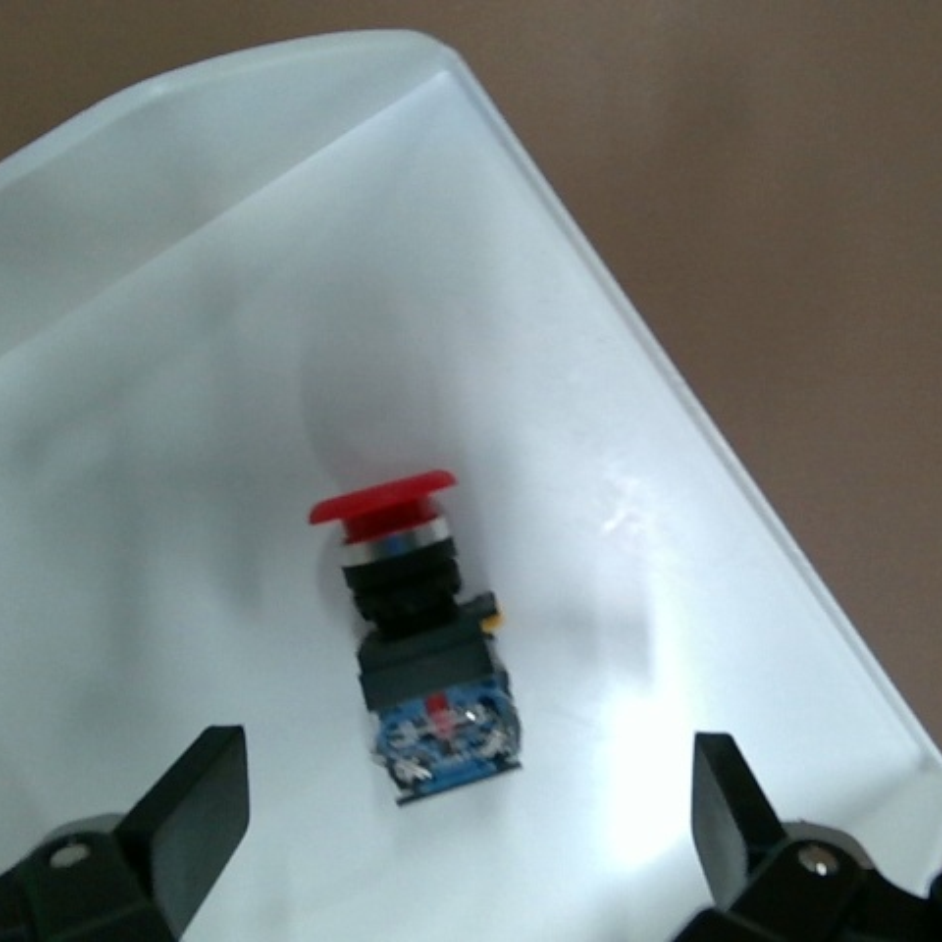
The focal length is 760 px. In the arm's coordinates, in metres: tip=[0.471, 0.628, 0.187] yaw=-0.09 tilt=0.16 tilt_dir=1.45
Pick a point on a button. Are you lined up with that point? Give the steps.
Button: at (417, 628)
Spot straight below the gripper: (484, 705)
Offset right in the image ≈ -0.018 m
Offset up in the image ≈ 0.020 m
Image right, in the arm's axes = (cos(yaw), sin(yaw)) = (cos(-0.09), sin(-0.09)) = (0.996, -0.090)
Image up, in the arm's axes = (-sin(yaw), cos(yaw)) = (0.090, 0.996)
Move = offset right · image right + offset up · image up = -0.018 · (0.996, -0.090) + 0.020 · (0.090, 0.996) = (-0.016, 0.022) m
New position = tip + move = (0.471, 0.628) + (-0.016, 0.022) = (0.455, 0.650) m
Length of the move = √((-0.016)² + 0.022²) = 0.027 m
Lined up (within 0.02 m)? 0.027 ≥ 0.02, so no
